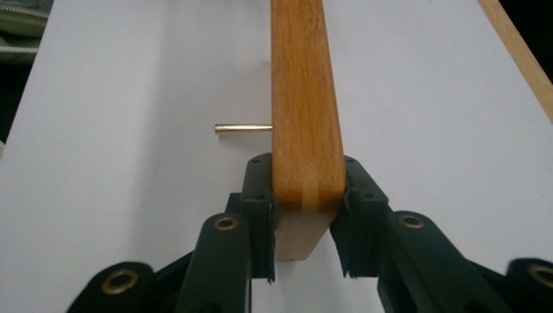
How far back from the lens is the metal pin at x=241, y=129? Measure in mm. Leave out the unit.
215
What is the Euclidean distance between the metal pin at x=241, y=129 and the spot at x=179, y=95? Measure in mm. Leave out the unit.
54
Okay, the spot at x=133, y=251 versus the wooden block at x=307, y=118: which one's closer to the camera?
wooden block at x=307, y=118
For the log: distance between the wooden block at x=307, y=118 and the spot at x=521, y=163? Measure in mm. Leave out the unit.
306
Of the spot at x=179, y=95 and the spot at x=549, y=180, which is a longer way from the camera?
spot at x=549, y=180
